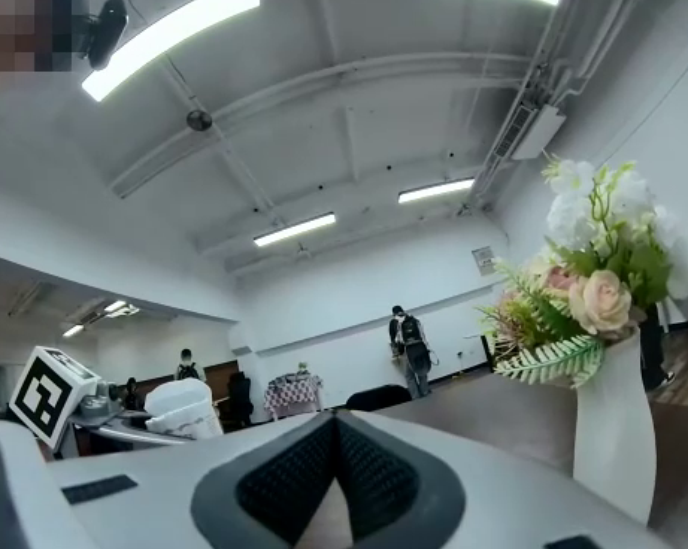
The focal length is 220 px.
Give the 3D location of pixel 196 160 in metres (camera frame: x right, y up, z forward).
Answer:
(-1.622, 1.306, 2.147)

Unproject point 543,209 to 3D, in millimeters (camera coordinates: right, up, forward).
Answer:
(3126, 1092, 2874)

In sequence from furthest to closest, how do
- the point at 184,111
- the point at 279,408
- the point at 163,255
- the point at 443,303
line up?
the point at 443,303 → the point at 279,408 → the point at 163,255 → the point at 184,111

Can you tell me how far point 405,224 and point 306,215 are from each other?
6.055 ft

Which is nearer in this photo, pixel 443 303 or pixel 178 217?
pixel 178 217

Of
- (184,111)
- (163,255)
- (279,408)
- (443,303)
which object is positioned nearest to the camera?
(184,111)

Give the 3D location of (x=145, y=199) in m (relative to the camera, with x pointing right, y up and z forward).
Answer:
(-2.492, 1.018, 2.278)

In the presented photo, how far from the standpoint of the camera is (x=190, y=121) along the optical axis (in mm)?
1290

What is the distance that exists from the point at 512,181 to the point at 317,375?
16.281ft

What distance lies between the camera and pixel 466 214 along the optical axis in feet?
13.91

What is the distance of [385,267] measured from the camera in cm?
415.2

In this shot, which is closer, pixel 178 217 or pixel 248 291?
pixel 178 217

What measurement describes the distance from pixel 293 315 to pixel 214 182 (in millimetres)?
2587

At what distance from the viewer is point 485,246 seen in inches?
157.67

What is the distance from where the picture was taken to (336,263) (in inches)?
169.00

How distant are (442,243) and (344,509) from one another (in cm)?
439.0

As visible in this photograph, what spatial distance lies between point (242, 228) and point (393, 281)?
271.5cm

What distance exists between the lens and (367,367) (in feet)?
12.33

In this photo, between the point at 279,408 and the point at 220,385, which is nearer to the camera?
the point at 279,408

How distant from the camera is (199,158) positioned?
83.69 inches

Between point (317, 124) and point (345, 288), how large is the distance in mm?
2690

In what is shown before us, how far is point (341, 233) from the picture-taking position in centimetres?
412.3

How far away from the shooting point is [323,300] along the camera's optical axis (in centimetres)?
413.2
